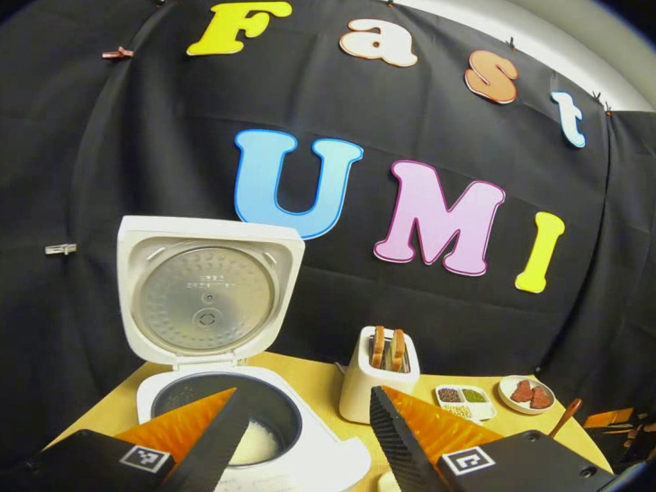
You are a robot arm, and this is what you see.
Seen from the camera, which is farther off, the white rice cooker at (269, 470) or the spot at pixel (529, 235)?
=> the spot at pixel (529, 235)
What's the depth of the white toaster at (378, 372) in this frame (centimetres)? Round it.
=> approximately 46 cm
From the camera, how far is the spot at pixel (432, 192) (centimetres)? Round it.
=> approximately 73 cm
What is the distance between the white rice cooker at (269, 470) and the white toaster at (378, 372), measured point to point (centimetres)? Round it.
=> approximately 29 cm
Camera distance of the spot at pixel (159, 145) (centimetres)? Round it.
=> approximately 66 cm
